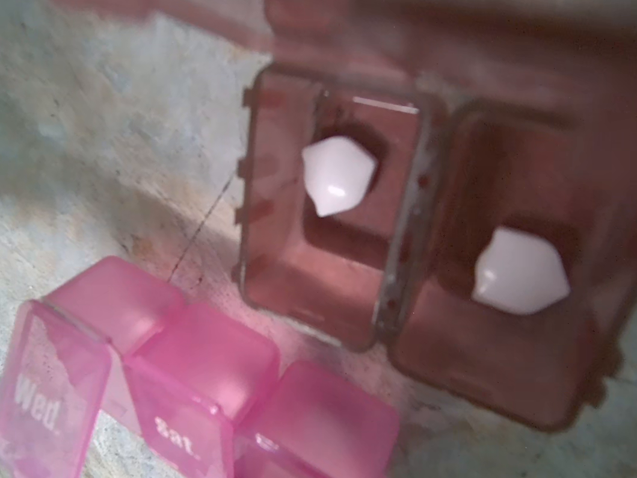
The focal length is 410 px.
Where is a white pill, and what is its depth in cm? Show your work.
Location: (338, 164)
Opposite edges: (305, 187), (375, 158)
Apparent size = sqrt((375 - 305)^2 + (187 - 158)^2) = 76 px
Physical size: about 1.4 cm
Depth = focal length * physical size / apparent size = 410 * 1.4 / 76 = 7.6 cm
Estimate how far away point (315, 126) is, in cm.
7.8
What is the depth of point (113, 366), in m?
0.092
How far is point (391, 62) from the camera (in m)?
0.072
